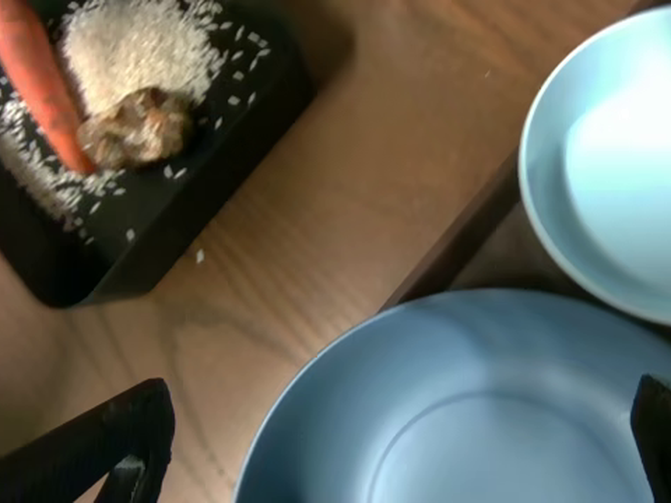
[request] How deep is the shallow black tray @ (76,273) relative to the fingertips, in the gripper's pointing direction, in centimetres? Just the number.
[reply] 15.5
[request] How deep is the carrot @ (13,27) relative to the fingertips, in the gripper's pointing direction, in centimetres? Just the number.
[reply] 23.5
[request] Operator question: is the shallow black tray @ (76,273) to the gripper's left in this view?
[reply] Yes
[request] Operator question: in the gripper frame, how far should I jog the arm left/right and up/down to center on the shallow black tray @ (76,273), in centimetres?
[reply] left by 18.8 / down by 4.8
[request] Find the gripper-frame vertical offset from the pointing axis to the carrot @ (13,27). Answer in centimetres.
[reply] up by 8.1
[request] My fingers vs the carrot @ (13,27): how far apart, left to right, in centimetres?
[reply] left by 24.1
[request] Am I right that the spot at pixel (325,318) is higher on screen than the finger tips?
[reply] Yes
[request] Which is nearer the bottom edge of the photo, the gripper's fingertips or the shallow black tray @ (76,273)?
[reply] The gripper's fingertips
